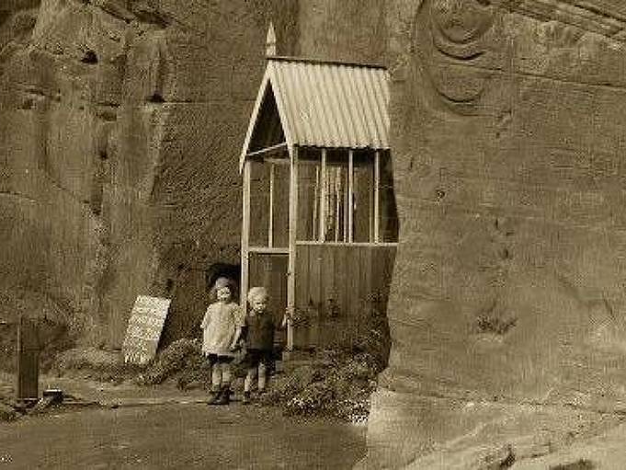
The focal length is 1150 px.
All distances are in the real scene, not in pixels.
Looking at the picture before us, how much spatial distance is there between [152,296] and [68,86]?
4.92 metres

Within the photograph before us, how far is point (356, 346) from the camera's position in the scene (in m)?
13.5

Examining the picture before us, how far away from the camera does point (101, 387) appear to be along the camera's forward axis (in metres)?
16.0

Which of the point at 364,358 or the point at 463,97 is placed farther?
the point at 364,358

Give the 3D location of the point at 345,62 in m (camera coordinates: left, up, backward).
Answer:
(-0.40, 2.17, -14.50)

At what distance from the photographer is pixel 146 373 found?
16.1 meters

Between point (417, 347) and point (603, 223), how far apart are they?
107 cm

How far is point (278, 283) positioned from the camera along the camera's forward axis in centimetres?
1486

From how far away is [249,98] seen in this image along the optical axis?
17.8 m

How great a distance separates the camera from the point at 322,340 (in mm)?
13883

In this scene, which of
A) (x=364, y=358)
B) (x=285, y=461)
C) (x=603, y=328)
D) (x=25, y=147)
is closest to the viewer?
(x=603, y=328)

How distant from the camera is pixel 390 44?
6.11 metres

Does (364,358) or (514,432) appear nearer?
(514,432)

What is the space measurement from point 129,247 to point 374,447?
1300cm

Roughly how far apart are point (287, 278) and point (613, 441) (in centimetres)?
1021

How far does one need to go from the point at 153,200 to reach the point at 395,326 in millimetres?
12216

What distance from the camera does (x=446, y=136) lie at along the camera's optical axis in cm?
551

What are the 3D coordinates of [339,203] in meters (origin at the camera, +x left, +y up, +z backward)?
(-0.33, 0.39, -14.20)

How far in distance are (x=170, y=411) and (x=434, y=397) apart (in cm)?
705

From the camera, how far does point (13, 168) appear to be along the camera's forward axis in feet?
70.3

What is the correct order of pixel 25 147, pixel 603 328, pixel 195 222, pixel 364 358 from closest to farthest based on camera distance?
pixel 603 328, pixel 364 358, pixel 195 222, pixel 25 147

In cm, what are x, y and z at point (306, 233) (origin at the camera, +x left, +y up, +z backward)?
(8, 2, -1512)

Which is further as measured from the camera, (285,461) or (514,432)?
(285,461)
